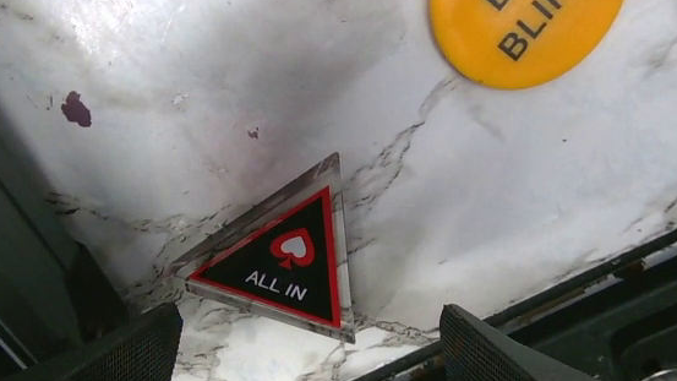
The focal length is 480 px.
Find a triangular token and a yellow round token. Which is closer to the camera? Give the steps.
Triangular token: pixel (276, 262), depth ≈ 15.6 cm
Yellow round token: pixel (518, 17), depth ≈ 12.1 cm
Compare the depths: 12.1 < 15.6
Answer: yellow round token
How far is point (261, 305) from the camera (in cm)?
16.4
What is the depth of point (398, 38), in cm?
12.6
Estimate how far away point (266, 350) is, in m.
0.190
